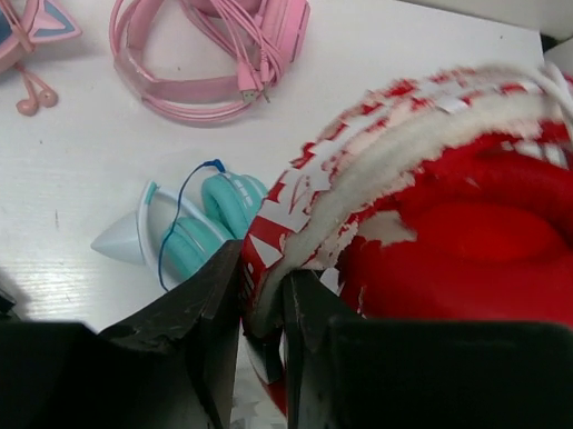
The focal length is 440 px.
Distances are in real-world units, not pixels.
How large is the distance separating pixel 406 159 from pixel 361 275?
0.04 m

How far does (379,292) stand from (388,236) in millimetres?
16

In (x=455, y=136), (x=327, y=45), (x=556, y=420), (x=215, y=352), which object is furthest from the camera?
(x=327, y=45)

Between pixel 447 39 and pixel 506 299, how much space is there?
2.089 ft

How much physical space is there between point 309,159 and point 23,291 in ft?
1.29

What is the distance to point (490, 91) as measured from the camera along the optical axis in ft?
0.36

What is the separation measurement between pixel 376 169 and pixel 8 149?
0.43m

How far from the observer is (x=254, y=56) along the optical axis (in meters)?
0.44

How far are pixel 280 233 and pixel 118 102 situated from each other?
40.9 centimetres

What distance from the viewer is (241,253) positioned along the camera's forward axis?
0.427ft

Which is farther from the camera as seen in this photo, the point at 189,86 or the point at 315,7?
the point at 315,7

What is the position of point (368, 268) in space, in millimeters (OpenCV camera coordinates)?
(23, 15, 121)

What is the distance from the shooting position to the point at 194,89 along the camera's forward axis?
17.14 inches

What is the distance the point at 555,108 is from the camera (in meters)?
0.11

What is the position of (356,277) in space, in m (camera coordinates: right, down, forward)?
(0.019, 0.017, 0.123)

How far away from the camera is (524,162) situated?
5.00 inches

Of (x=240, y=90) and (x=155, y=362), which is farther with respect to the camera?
(x=240, y=90)

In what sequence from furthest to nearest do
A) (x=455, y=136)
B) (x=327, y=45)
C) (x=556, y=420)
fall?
(x=327, y=45) → (x=455, y=136) → (x=556, y=420)

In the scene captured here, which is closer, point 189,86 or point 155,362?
point 155,362

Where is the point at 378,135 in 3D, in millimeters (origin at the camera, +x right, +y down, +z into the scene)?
(23, -20, 108)

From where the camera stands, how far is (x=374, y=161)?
106 mm

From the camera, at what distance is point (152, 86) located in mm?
426

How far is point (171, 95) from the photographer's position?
1.422ft
